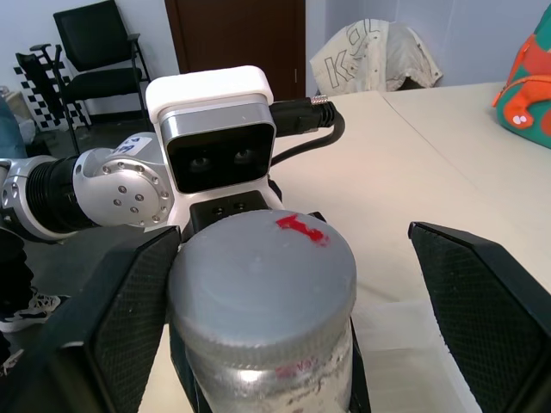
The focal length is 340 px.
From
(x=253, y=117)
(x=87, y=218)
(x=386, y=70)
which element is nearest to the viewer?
(x=253, y=117)

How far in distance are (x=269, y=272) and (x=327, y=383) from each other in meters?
0.031

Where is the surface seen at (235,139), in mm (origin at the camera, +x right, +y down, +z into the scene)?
(-13, -26, 132)

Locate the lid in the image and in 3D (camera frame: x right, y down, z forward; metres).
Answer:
[262, 280], at (-0.002, 0.018, 0.081)

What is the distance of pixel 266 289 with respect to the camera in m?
0.079

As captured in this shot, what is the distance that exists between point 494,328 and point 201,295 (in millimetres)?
62

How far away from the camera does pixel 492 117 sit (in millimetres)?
551

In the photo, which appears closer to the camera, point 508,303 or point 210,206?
point 508,303

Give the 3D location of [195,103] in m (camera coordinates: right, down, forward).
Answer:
(-0.027, -0.038, 0.126)

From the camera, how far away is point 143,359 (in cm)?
6.8

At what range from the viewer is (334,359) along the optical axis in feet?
0.270

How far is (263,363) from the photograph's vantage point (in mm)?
72

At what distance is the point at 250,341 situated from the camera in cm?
7.1

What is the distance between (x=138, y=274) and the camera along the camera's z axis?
6.8 centimetres

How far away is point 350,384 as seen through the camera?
0.100 meters

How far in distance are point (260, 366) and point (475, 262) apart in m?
0.051

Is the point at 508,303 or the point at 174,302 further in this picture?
the point at 174,302
